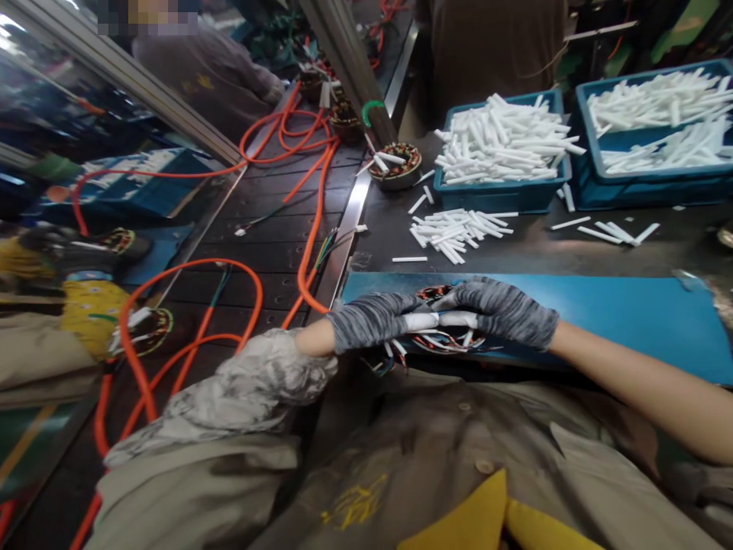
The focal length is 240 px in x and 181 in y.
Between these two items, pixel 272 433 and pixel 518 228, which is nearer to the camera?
pixel 272 433

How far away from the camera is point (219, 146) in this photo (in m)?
0.823

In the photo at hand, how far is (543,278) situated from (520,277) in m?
0.032

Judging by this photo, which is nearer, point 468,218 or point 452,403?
point 452,403

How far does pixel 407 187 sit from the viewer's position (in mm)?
526

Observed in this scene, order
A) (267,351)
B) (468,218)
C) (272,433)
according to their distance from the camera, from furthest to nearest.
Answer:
1. (468,218)
2. (272,433)
3. (267,351)

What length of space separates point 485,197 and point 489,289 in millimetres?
243

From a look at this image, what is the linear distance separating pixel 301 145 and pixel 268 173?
0.491 feet

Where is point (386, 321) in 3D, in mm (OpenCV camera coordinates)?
(20, 61, 234)

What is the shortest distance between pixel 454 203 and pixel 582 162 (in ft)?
0.737

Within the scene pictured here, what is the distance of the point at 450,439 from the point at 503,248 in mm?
347

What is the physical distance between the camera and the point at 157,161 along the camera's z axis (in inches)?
33.90

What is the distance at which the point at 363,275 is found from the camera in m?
0.451

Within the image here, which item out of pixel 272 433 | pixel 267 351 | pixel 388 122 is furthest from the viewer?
pixel 388 122

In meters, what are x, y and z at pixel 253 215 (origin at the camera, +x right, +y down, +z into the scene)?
(-0.299, -0.215, 0.707)

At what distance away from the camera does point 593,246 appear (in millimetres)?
323

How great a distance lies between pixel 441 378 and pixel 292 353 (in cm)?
35.3

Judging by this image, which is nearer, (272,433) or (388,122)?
(272,433)

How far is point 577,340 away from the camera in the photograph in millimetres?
204

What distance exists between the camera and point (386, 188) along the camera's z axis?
1.791ft

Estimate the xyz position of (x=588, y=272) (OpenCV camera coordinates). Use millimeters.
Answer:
(328, -5, 307)

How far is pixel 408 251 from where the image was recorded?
44.0 cm

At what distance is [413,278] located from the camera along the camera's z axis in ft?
1.338
